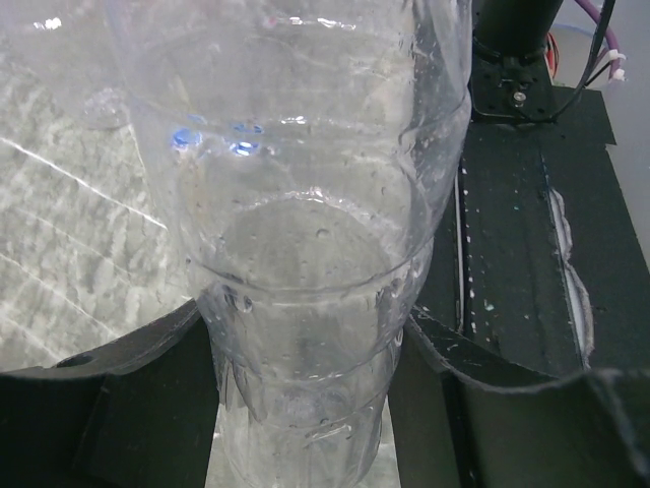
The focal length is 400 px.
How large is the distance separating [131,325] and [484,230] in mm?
242

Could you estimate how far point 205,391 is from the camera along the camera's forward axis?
0.12 metres

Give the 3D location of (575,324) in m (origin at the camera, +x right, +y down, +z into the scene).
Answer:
(0.151, 0.047, 0.237)

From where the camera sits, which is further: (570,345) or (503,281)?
(503,281)

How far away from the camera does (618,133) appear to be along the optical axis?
0.32 m

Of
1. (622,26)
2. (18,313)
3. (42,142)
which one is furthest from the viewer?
(622,26)

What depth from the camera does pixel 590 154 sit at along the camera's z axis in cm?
30.7

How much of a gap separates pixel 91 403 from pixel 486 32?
1.304ft

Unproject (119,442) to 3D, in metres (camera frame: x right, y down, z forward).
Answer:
(-0.034, 0.033, 0.066)

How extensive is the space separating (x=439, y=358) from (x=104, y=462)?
6.2 centimetres

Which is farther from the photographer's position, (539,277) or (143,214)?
(143,214)

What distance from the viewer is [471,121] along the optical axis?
0.33 meters

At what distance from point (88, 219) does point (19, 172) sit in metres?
0.09

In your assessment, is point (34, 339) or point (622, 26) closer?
point (34, 339)

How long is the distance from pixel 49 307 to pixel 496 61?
0.40 meters

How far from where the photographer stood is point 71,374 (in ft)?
0.21

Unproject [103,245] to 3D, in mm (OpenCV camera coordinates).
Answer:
(-155, -1, 277)

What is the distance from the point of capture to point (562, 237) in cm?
26.8

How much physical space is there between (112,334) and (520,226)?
0.915 feet

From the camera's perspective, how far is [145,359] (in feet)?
0.26

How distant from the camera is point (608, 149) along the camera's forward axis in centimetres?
31.1

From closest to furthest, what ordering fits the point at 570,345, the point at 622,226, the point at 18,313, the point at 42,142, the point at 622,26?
1. the point at 570,345
2. the point at 18,313
3. the point at 622,226
4. the point at 42,142
5. the point at 622,26

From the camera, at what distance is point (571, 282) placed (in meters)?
0.25
